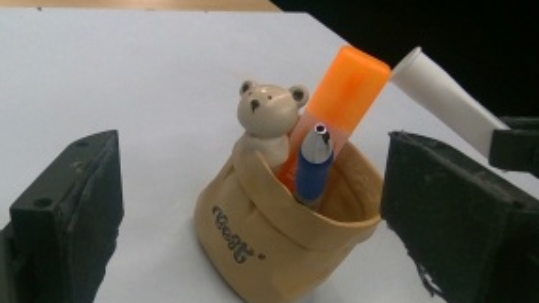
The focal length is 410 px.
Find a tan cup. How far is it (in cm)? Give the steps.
Location: (276, 243)
Endpoints: (233, 156), (339, 262)
Span in the image = √((339 - 233)² + (262 - 156)²) = 150 px
True span ≈ 7.1 cm
Distance = focal length · true span / span in the image = 410 · 7.1 / 150 = 19.4 cm
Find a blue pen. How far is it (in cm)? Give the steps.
Location: (315, 157)
Endpoints: (299, 161), (328, 168)
Span in the image = √((328 - 299)² + (168 - 161)²) = 30 px
True span ≈ 1.0 cm
Distance = focal length · true span / span in the image = 410 · 1.0 / 30 = 13.7 cm
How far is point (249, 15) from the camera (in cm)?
53.9
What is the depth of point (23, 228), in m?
0.068
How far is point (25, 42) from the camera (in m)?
0.334
